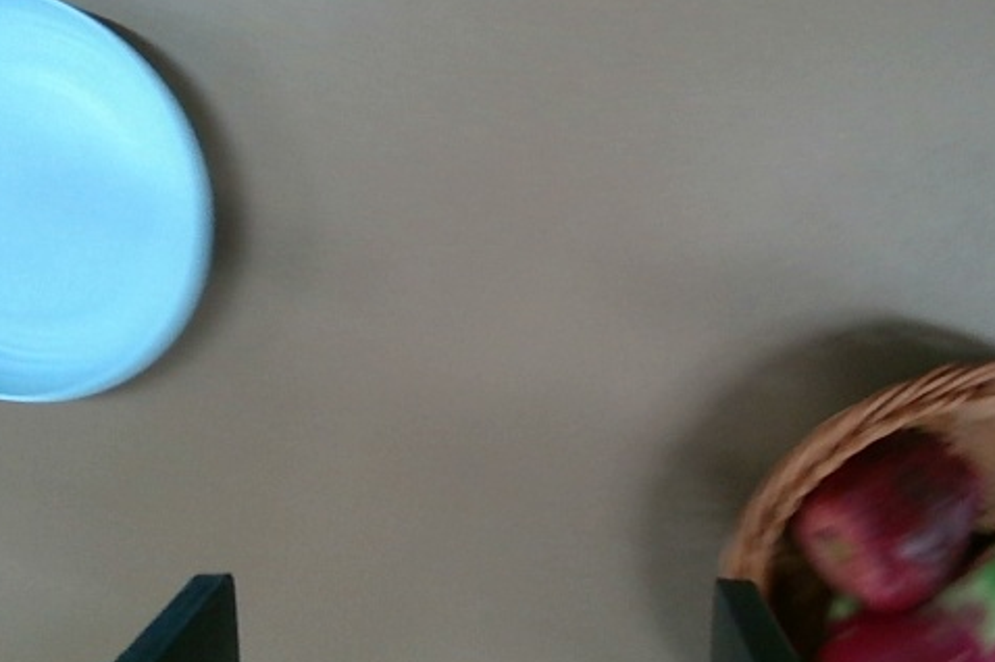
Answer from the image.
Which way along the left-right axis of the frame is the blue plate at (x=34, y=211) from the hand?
Left.
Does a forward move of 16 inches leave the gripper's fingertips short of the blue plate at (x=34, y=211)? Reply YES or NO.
NO.
